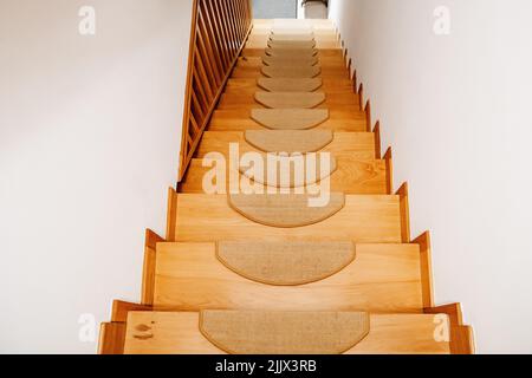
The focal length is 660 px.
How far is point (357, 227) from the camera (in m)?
2.75
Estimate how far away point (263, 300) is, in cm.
246.7
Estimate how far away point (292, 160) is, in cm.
315.8
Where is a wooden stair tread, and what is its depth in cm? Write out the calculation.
Position in the image: (195, 343)
Edges: (127, 333), (448, 345)
Size in the image = √((448 - 127)² + (345 - 333)²) = 321 px
Real size ≈ 109.9 cm
Depth = focal length × real size / size in the image = 660 × 109.9 / 321 = 226.0 cm
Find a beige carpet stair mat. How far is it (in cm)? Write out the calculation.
Position in the image: (284, 331)
Edges: (200, 330), (368, 332)
Size in the image = √((368 - 200)² + (332 - 330)²) = 168 px
Real size ≈ 57.1 cm
Depth = focal length × real size / size in the image = 660 × 57.1 / 168 = 224.3 cm
